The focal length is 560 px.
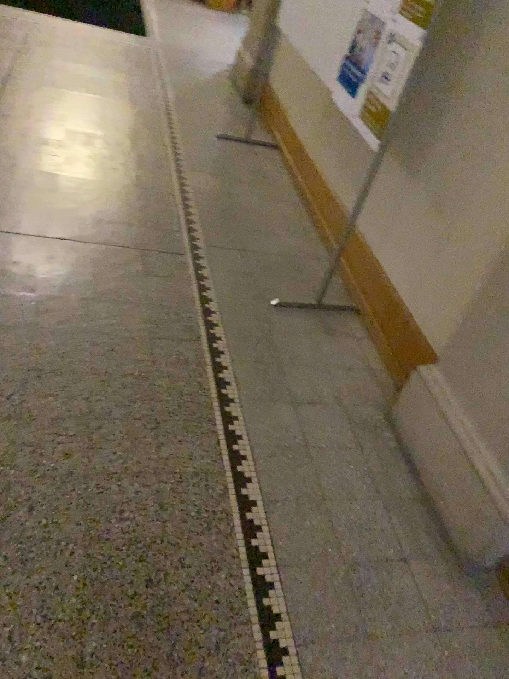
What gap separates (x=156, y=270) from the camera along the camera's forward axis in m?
2.44

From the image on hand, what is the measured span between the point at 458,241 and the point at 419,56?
2.55ft

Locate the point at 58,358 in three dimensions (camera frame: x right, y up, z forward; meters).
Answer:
(-0.66, -0.09, 1.89)

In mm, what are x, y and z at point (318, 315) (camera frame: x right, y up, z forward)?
(286, 74, 2492)

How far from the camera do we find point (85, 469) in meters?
1.59

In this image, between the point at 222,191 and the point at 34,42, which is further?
the point at 34,42

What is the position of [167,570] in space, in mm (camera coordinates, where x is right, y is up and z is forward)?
(-220, -603, 1423)

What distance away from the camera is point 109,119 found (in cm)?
359

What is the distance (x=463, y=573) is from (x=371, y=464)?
42 cm

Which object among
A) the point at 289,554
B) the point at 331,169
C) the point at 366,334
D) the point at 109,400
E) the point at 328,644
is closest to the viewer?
the point at 328,644

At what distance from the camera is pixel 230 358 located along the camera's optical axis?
2121 millimetres

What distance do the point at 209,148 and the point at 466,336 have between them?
243 cm

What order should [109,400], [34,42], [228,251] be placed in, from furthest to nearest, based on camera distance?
[34,42] → [228,251] → [109,400]

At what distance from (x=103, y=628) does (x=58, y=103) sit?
3268mm

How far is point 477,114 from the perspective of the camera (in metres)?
1.95

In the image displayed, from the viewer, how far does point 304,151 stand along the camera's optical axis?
3508 mm

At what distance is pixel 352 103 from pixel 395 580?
1.75 meters

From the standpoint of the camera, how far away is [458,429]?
5.64ft

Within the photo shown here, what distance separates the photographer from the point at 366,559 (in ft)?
5.22

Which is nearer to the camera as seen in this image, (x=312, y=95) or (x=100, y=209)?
(x=100, y=209)

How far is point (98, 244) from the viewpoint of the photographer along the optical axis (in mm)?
2477

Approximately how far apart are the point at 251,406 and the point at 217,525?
0.49 meters

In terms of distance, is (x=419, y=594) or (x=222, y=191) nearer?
(x=419, y=594)
